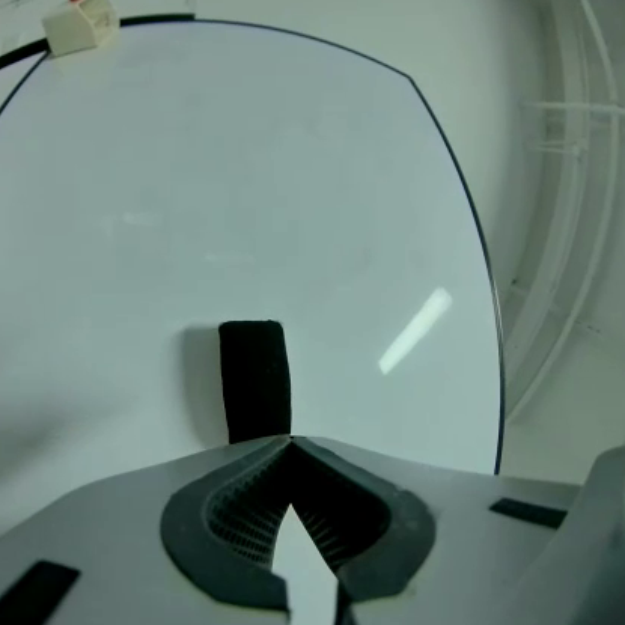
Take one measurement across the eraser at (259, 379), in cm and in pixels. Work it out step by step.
Physical size ≈ 5.3 cm
Endpoints: (221, 383), (289, 377)
Size in the image = √((289 - 221)² + (383 - 377)²) = 68 px
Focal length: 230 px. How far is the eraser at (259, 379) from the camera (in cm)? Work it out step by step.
Distance = focal length · physical size / size in the image = 230 · 5.3 / 68 = 17.9 cm
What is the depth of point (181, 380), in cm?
18.4
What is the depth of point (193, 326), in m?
0.192
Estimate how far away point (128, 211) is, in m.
0.181
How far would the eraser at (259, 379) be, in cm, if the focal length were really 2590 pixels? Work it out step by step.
Distance = focal length · physical size / size in the image = 2590 · 5.3 / 68 = 201.9 cm
